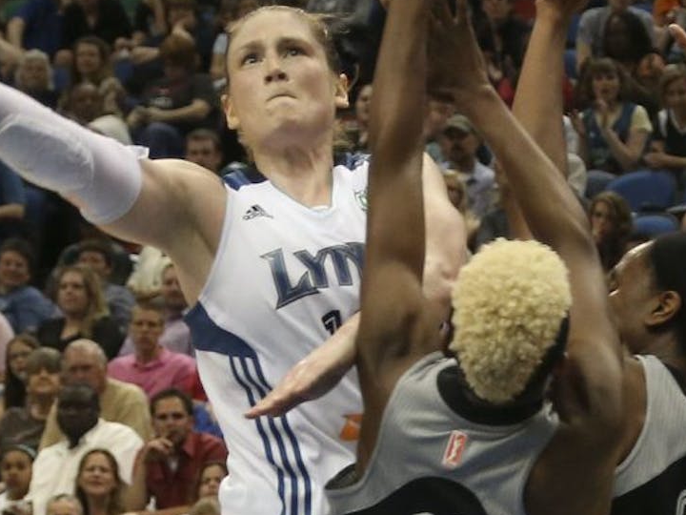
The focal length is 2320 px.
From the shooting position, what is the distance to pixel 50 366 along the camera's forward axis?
38.6 feet

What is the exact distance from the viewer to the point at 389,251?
3.73 meters

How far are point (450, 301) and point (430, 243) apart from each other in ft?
0.70

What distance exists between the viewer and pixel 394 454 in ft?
12.0

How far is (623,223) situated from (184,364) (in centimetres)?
253

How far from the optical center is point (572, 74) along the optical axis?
14.2 meters

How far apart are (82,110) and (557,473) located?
11.1m

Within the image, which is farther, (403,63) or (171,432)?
(171,432)

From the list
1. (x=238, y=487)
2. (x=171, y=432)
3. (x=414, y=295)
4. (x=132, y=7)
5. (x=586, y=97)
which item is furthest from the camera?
(x=132, y=7)

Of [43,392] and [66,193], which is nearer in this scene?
[66,193]

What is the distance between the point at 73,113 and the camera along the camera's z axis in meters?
14.5

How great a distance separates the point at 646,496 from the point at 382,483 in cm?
58

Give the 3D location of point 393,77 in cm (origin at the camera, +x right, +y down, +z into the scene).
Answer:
(8, -30, 386)

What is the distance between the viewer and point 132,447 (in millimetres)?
11195

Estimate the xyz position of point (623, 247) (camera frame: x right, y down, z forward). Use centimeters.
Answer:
(128, -5, 1060)

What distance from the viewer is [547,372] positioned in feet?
11.7

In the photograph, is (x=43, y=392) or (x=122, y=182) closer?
(x=122, y=182)

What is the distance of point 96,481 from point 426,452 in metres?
7.12

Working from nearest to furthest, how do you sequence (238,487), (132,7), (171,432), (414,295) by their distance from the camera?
(414,295) < (238,487) < (171,432) < (132,7)

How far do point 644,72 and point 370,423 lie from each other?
10.0 meters

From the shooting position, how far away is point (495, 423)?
11.9ft

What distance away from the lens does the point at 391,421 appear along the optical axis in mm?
3653

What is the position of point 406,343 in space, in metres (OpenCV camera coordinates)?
(0.10, 0.14, 3.71)
